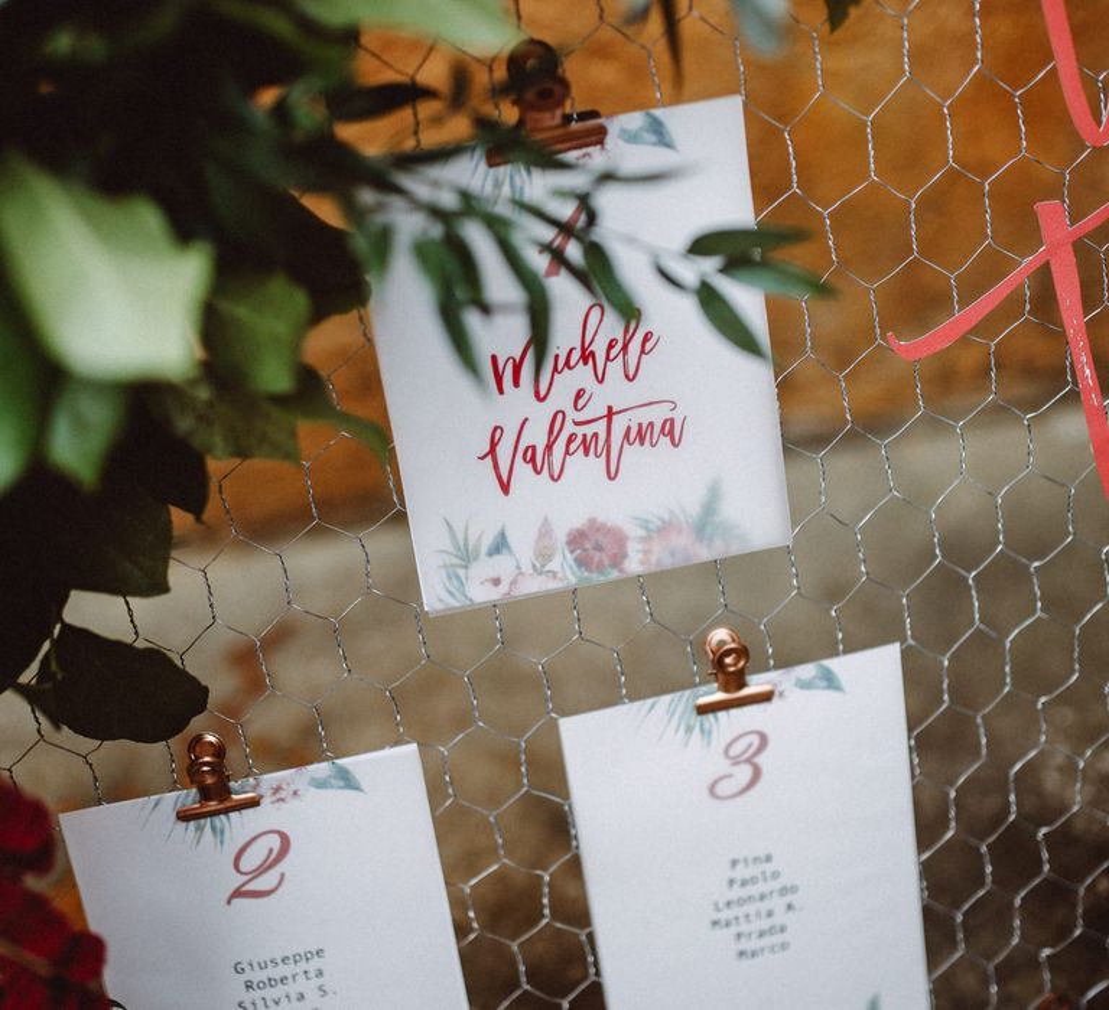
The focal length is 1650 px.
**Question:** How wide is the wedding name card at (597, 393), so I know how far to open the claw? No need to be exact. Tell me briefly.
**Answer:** Roughly 0.12 m.

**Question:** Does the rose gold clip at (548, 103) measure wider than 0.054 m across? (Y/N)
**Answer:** N

